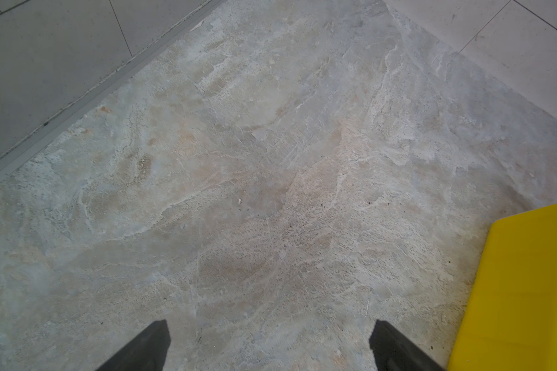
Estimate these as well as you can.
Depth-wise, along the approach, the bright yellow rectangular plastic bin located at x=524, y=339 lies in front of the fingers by 1.4in.
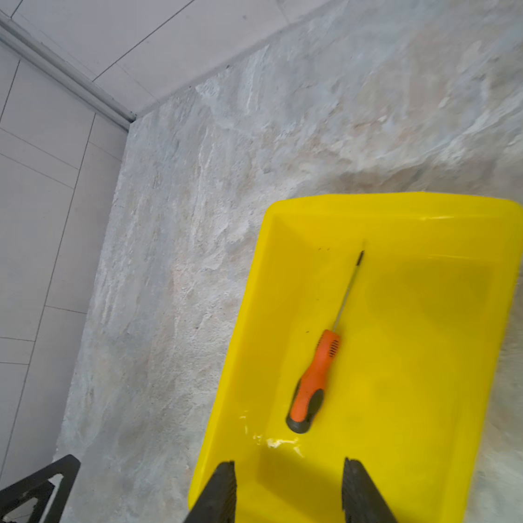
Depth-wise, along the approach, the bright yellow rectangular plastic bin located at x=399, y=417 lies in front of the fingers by 4.5in.
